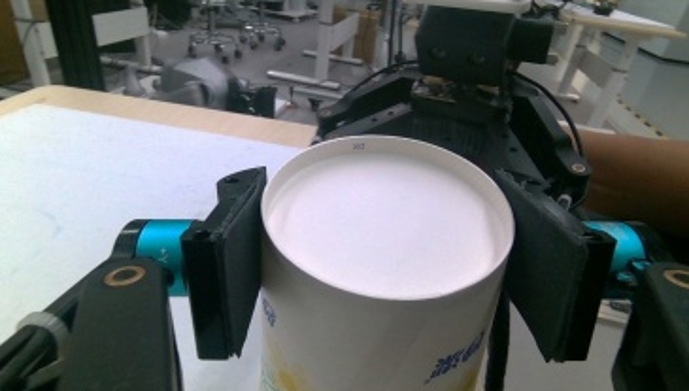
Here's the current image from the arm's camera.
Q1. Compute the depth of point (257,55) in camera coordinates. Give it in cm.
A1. 318.0 centimeters

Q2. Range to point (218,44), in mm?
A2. 3104 millimeters

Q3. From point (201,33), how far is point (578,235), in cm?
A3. 383.4 centimeters

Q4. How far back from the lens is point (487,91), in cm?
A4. 20.0 centimeters

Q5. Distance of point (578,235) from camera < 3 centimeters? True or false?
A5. false

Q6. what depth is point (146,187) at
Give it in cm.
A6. 37.4 centimeters

